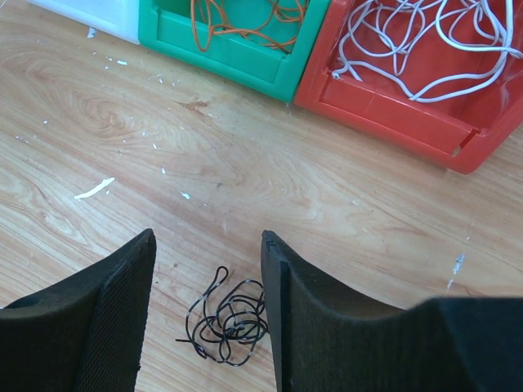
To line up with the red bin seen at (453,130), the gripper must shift right.
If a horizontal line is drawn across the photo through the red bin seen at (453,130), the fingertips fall below it.
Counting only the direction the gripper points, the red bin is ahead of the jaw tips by 8.1 centimetres.
